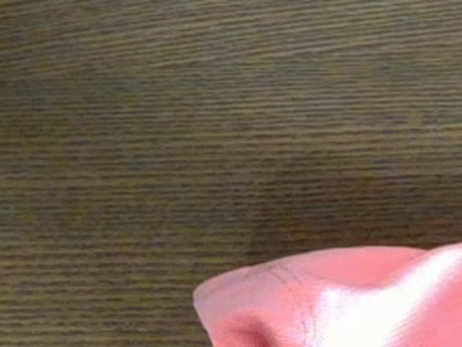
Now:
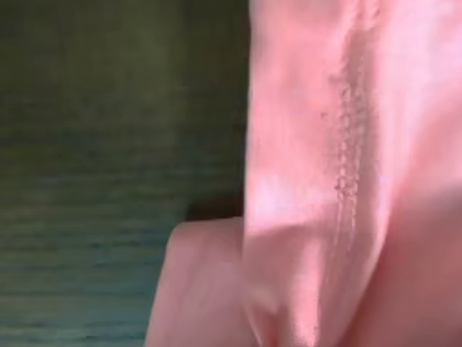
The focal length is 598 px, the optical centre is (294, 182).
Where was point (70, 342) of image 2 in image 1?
out of view
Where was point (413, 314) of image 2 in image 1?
out of view
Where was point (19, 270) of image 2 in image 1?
out of view
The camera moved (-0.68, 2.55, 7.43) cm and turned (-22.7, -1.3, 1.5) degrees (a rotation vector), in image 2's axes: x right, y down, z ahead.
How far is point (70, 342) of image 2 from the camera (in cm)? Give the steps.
Same point in image 1: out of view, so can't triangulate
Estimated depth: about 13.0 cm
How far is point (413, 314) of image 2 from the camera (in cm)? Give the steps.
Same point in image 1: out of view, so can't triangulate
Estimated depth: about 11.7 cm
